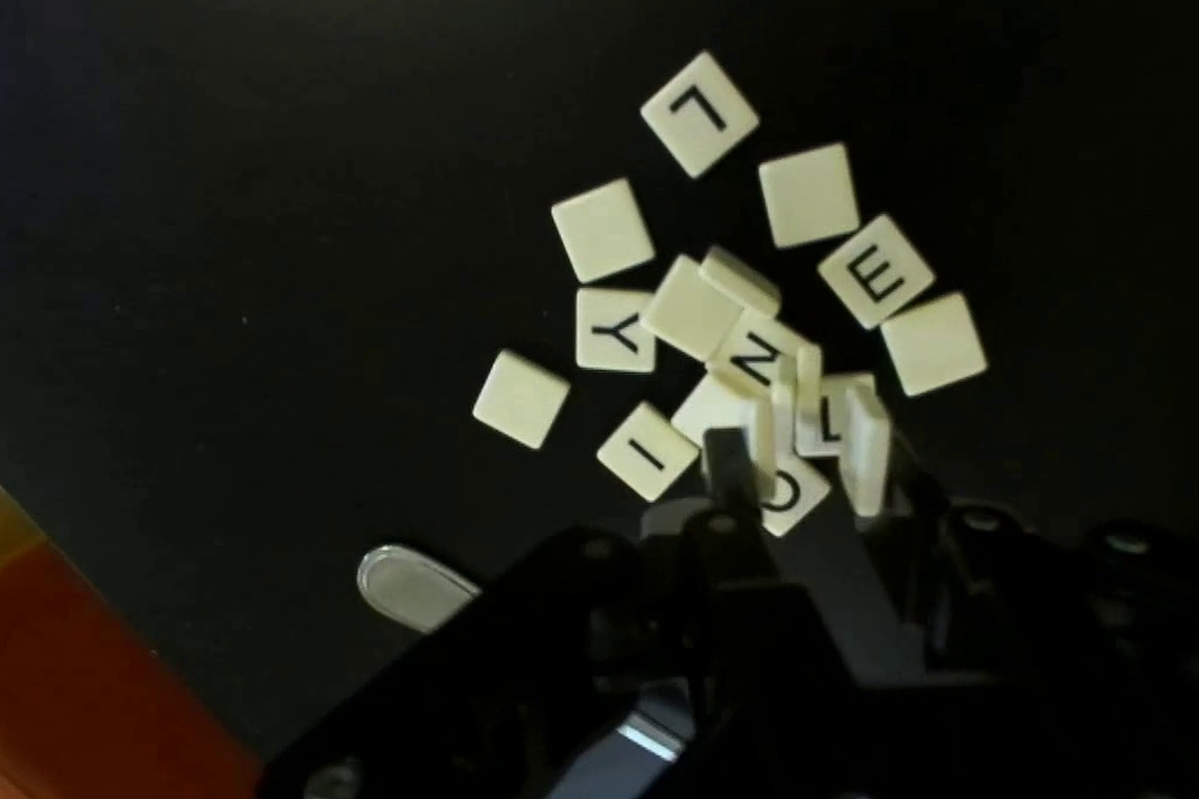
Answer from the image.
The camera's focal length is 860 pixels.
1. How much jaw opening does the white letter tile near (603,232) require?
1.9 cm.
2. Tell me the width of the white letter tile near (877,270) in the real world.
1.9 cm.
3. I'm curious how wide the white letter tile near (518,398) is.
1.9 cm.
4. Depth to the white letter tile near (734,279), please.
19.1 cm.
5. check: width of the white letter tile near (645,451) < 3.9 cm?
Yes.
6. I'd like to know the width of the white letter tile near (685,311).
1.9 cm.
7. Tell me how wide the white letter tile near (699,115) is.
1.9 cm.
